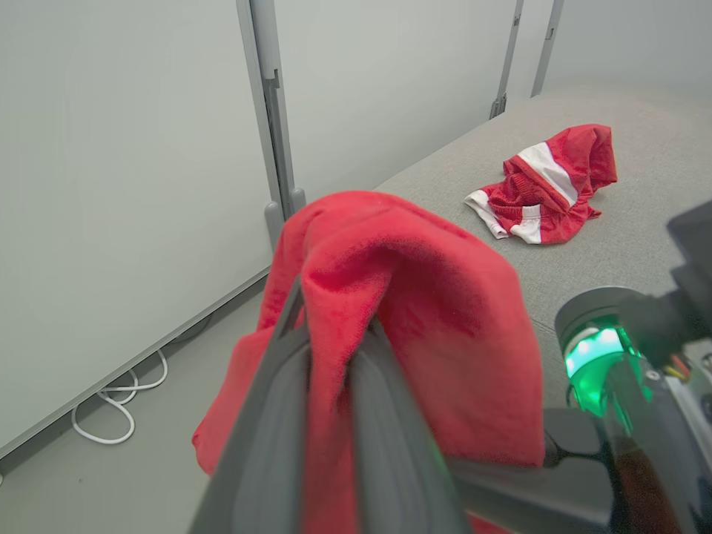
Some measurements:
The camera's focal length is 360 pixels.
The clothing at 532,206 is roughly 12 centimeters across.
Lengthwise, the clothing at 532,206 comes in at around 19 centimeters.
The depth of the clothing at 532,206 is 44 centimeters.
